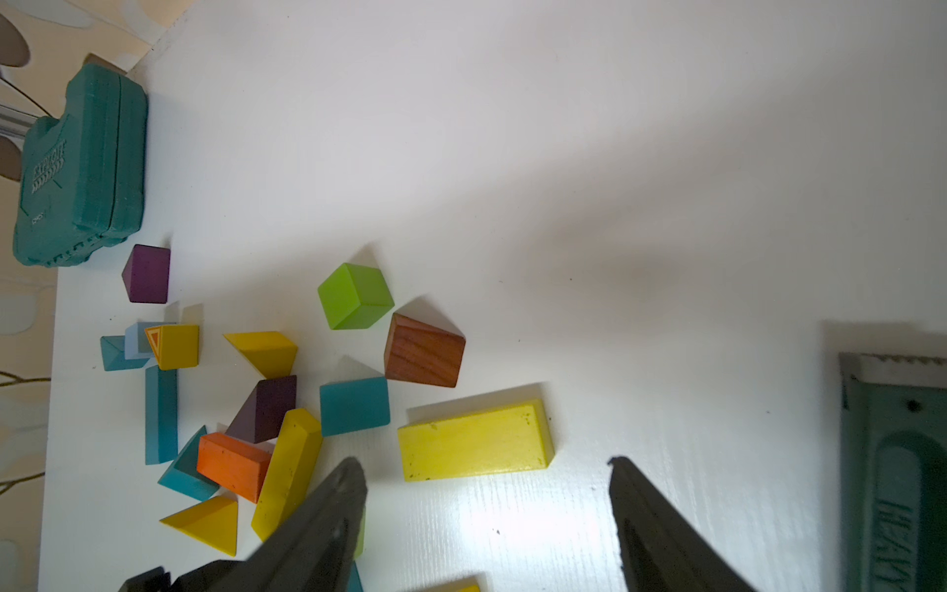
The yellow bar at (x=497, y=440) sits 8.0 cm from the gripper's fingertips.
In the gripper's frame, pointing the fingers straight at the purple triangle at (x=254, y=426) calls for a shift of 16.6 cm to the left and 10.4 cm down.
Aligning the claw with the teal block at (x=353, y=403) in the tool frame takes 8.3 cm to the left and 6.9 cm down.
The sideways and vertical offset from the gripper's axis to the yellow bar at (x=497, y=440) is 0.8 cm to the right and 5.4 cm down.
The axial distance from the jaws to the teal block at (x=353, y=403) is 9.8 cm.
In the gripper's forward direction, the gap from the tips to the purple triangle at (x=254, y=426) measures 11.2 cm.
